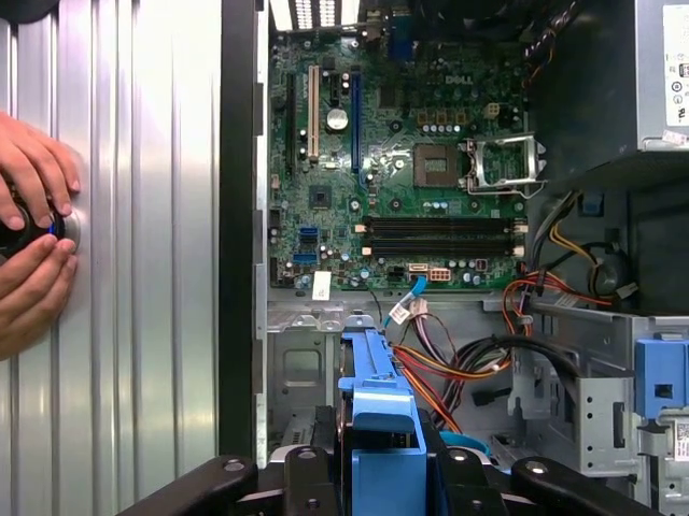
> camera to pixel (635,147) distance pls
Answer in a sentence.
Looking through the camera, pixel (635,147) is about 26.7 cm away.
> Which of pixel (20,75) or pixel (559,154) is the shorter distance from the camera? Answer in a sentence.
Between pixel (20,75) and pixel (559,154), the one that comes first in depth is pixel (559,154).
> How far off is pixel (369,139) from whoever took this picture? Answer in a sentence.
The camera is separated from pixel (369,139) by 40.5 cm.
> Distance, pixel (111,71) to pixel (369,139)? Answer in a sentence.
The real-world distance between pixel (111,71) and pixel (369,139) is approximately 26.5 cm.
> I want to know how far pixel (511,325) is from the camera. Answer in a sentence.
Looking through the camera, pixel (511,325) is about 39.1 cm away.
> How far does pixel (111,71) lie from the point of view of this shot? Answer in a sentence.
The range from the camera to pixel (111,71) is 41.7 cm.
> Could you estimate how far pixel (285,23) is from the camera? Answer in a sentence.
Measured from the camera, pixel (285,23) is 38.6 cm away.
